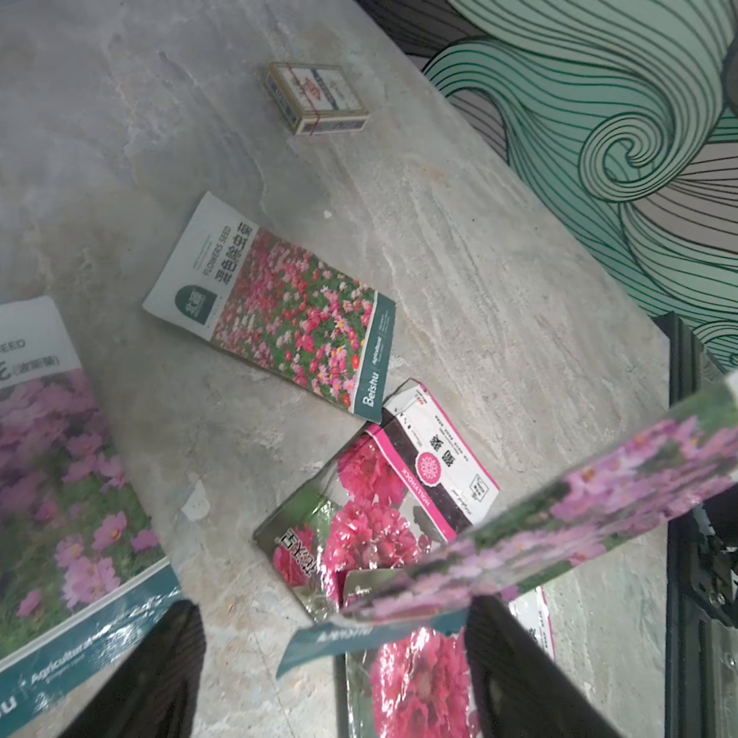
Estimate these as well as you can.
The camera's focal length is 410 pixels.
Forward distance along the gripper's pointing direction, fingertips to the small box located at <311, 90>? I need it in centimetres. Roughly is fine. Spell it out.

Thirty-eight centimetres

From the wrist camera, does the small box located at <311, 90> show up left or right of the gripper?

Left

